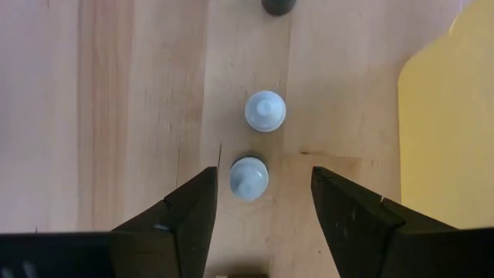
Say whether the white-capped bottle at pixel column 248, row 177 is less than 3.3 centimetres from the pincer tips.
Yep.
